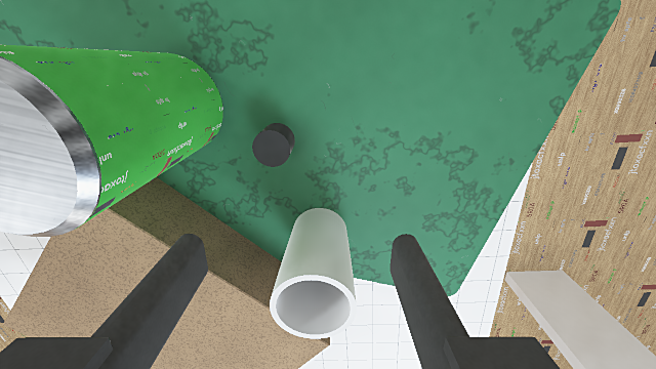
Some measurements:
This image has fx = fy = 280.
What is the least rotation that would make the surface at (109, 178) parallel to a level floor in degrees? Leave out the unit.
90
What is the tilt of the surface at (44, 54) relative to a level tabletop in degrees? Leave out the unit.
90
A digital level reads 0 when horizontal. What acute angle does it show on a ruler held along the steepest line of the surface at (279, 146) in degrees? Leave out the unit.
0
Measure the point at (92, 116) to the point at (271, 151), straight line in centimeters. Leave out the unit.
10.3
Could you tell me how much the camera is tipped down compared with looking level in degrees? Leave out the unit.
66
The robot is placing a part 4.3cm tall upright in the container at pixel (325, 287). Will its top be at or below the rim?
yes
